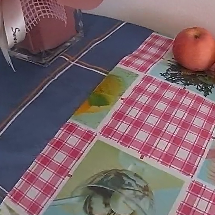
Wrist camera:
Measured from the camera, the spot at pixel column 157, row 144 is 27.5 cm away.
From the camera's viewpoint, the closer of the spot at pixel column 50, row 78 and the spot at pixel column 68, row 134 is the spot at pixel column 68, row 134.
Comparing the spot at pixel column 145, row 9 and the spot at pixel column 2, row 39, the more distant object is the spot at pixel column 145, row 9.
In camera coordinates, the spot at pixel column 60, row 39 has a depth of 41.5 cm.
The spot at pixel column 157, row 144 and the spot at pixel column 68, row 134 are 10.9 cm apart.
From the lens, the spot at pixel column 1, row 111 is about 33.8 cm away.
The straight-line distance between the spot at pixel column 145, row 9 and the spot at pixel column 1, row 111 is 31.7 cm.
Measured point to point, the spot at pixel column 60, row 39 and the spot at pixel column 50, row 78 are 8.4 cm apart.
